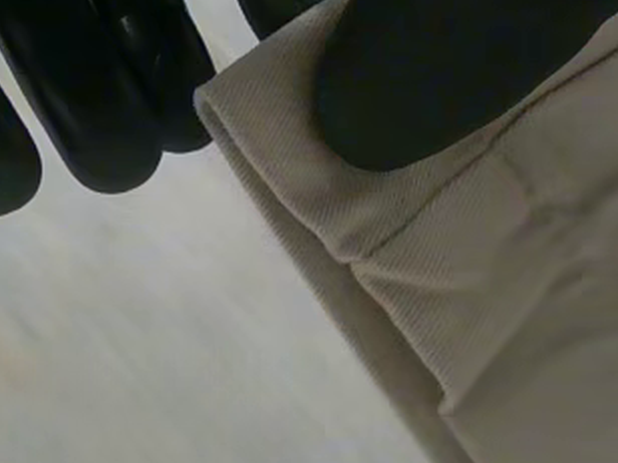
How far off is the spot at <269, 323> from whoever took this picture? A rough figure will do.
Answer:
58 centimeters
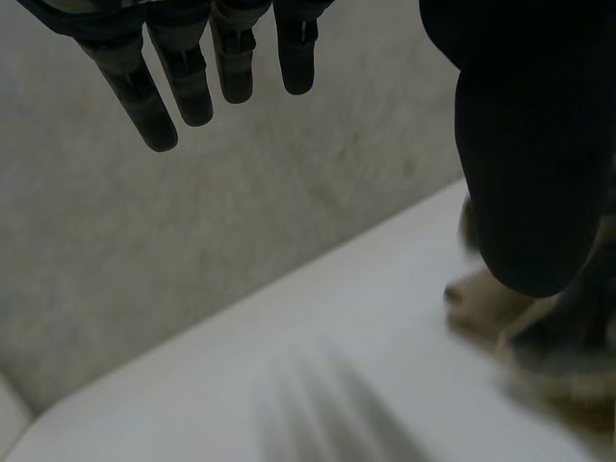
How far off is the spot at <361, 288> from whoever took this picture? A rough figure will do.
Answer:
51 centimeters
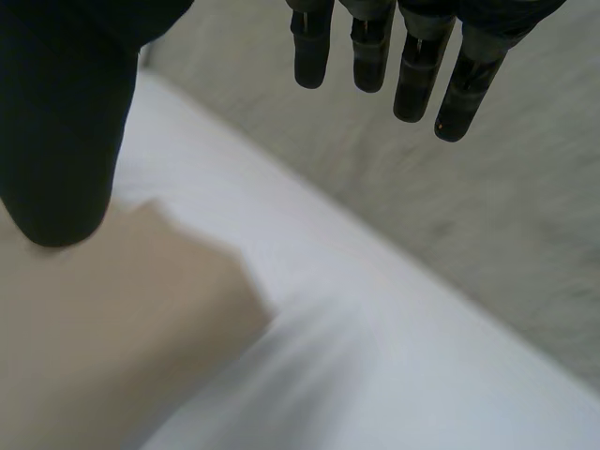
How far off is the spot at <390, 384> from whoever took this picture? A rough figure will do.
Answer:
38 centimeters
